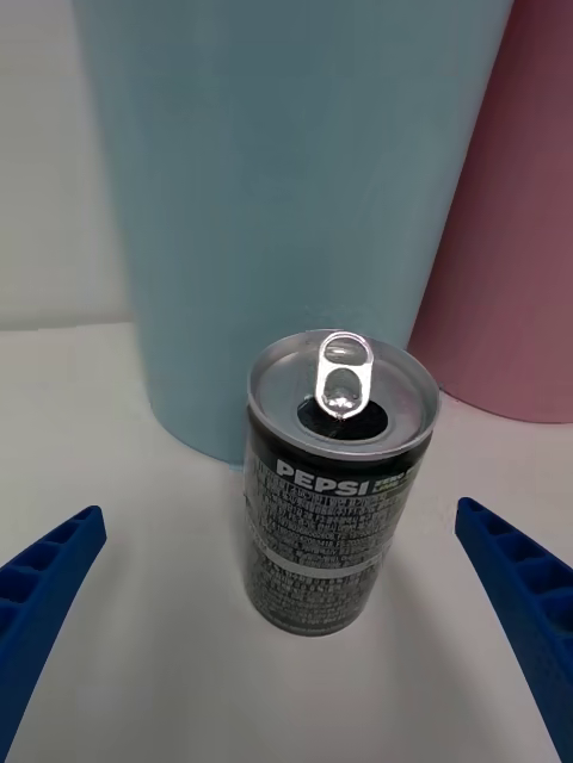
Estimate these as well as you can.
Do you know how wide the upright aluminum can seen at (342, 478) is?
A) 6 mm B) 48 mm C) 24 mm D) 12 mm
B

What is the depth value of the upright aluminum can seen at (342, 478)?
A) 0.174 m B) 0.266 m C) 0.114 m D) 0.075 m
C

